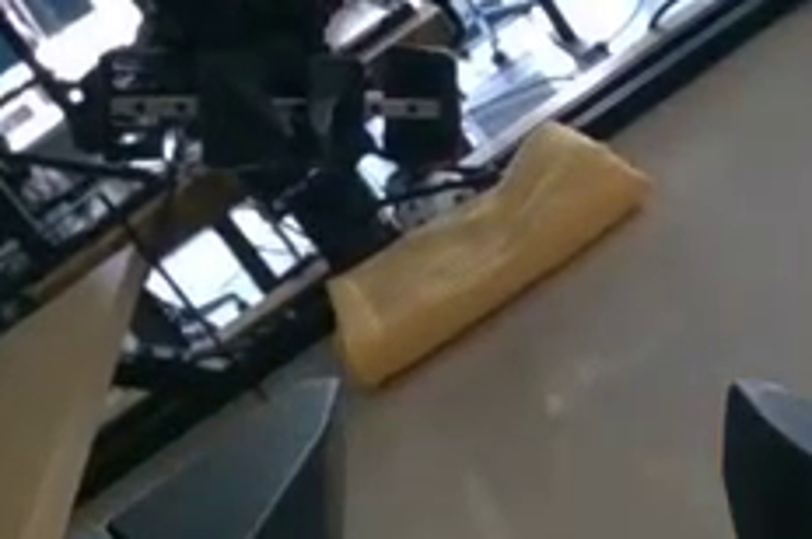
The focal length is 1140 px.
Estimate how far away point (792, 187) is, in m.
0.550
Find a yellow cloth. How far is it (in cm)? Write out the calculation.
Pixel: (435, 285)
Edges: (339, 354), (612, 152)
Apparent size = √((612 − 339)² + (354 − 152)²) = 340 px
Physical size ≈ 19.2 cm
Distance from the camera = focal length × physical size / apparent size = 1140 × 19.2 / 340 = 64.4 cm
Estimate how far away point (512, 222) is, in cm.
67.9
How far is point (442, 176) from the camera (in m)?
0.813
